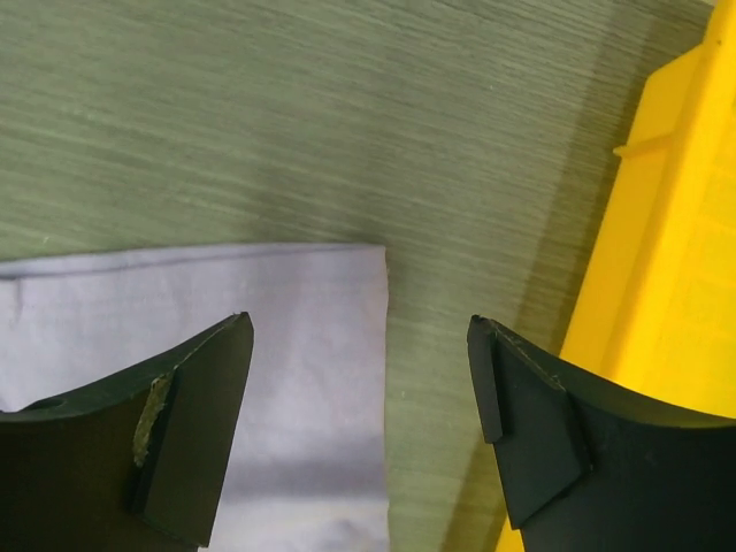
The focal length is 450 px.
Operator: Please compute the straight-line distance between the surface at [575, 393] and the surface at [384, 266]. In inches, please.
Robot: 5.6 in
Operator: Where along the depth axis is the surface at [197, 82], counting from the camera? In inches, please.
Robot: 7.9 in
Operator: Please tell me the depth of the surface at [358, 139] as seen from the camera. In inches, please.
Robot: 8.4 in
Operator: distance from camera to the surface at [384, 266]? In inches, please.
Robot: 8.6 in
Operator: Would you say the surface at [219, 108] lies more than 10 in from where the camera is?
Robot: No
Operator: depth of the surface at [119, 201]
In inches, please.
Robot: 7.9 in
Operator: The surface at [129, 347] — depth? In inches, please.
Robot: 8.1 in
Operator: Need depth of the surface at [575, 393] from the camera. In inches, please.
Robot: 3.3 in
